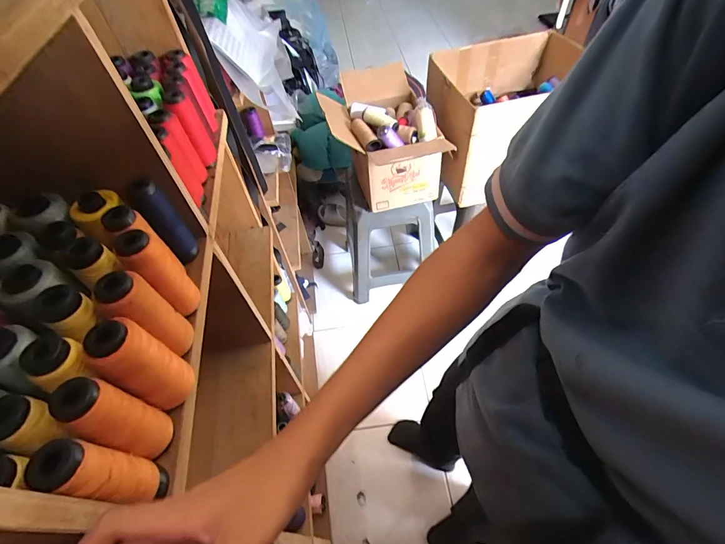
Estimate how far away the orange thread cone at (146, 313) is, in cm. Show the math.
Endpoints: (96, 282), (193, 335)
Actual span ≈ 10.6 cm
Span in pixels = √((193 − 96)² + (335 − 282)²) = 111 px
Focal length ≈ 370 px
Distance from the camera = focal length × actual span / span in pixels = 370 × 10.6 / 111 = 35.3 cm
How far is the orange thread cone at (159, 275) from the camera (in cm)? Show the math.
Endpoints: (116, 236), (199, 304)
Actual span ≈ 11.2 cm
Span in pixels = √((199 − 116)² + (304 − 236)²) = 107 px
Distance from the camera = focal length × actual span / span in pixels = 370 × 11.2 / 107 = 38.7 cm
